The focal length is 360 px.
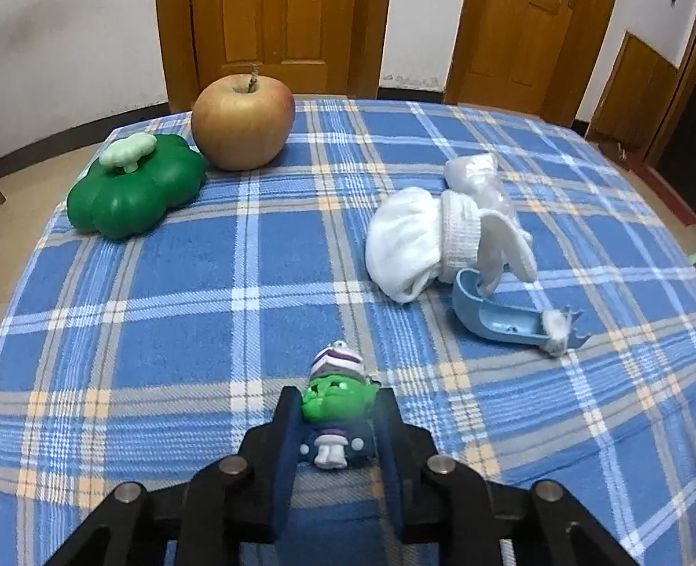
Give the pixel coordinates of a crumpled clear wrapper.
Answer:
(474,170)

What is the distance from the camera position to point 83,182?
0.572ft

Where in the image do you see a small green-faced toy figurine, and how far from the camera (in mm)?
(338, 393), 114 mm

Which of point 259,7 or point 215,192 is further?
point 259,7

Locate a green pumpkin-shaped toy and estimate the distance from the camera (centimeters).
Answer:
(135, 193), 17.0 centimeters

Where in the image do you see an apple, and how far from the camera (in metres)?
(242, 121), 0.191 metres

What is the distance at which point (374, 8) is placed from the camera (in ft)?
3.994

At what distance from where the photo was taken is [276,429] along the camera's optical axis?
91mm

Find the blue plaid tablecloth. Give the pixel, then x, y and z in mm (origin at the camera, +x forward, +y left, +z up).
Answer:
(161,329), at (143, 83, -20)

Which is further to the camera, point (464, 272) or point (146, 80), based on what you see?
point (146, 80)

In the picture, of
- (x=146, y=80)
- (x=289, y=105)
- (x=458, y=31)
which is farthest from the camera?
(x=458, y=31)

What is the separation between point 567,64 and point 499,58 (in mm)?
492

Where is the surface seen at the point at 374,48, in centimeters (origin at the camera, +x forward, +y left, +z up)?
(137.8, -12.6, 107.6)

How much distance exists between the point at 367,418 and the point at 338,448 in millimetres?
15

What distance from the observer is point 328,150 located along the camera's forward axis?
0.250 m

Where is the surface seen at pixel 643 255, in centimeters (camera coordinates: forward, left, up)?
(21.8, -24.4, 2.7)

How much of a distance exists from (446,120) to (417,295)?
239mm

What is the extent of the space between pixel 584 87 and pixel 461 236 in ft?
7.688

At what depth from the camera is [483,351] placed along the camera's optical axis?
0.492 ft

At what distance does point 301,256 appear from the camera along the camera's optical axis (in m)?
0.177

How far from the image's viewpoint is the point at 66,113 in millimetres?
1175

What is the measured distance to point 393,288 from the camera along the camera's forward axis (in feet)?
0.503
